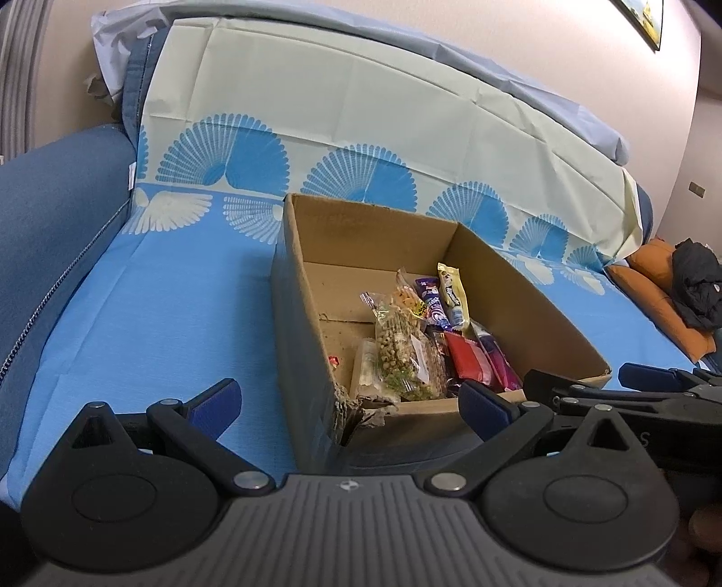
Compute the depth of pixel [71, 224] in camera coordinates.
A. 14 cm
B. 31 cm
B
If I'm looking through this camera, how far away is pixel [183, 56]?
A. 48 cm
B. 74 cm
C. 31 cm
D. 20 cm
A
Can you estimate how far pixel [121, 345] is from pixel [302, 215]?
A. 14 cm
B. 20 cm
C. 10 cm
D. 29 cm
D
